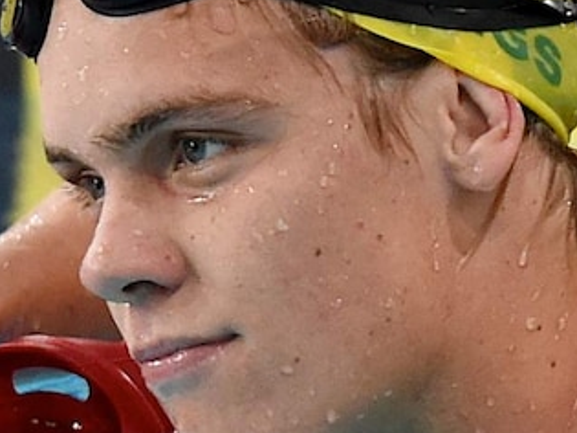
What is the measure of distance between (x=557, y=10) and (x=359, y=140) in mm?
399

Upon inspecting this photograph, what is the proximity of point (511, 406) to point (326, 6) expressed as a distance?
1.36ft

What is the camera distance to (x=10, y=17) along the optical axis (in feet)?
16.4

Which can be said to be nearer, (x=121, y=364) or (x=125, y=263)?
(x=125, y=263)

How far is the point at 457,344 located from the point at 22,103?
15.1 meters

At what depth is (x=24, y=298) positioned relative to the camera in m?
6.05

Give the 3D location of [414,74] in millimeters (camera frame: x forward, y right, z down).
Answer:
(4662, 116, -130)

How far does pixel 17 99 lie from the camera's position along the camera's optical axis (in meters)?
19.8

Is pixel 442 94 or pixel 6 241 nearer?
pixel 442 94

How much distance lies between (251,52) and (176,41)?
0.24 ft

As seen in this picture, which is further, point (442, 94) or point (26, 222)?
point (26, 222)

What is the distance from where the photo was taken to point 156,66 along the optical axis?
449 cm

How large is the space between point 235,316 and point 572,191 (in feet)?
1.73

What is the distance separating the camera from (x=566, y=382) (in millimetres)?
4748

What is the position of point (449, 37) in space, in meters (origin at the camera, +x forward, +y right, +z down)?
(4.69, 0.15, -0.16)

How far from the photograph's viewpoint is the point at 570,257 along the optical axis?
15.8 feet

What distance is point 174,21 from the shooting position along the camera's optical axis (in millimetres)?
4530

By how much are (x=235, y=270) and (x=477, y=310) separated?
0.28 metres

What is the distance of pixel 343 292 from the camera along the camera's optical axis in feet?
14.7

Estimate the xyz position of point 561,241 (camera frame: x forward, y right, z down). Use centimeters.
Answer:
(480, 26, 2)

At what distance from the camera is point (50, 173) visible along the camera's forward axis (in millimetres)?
14835
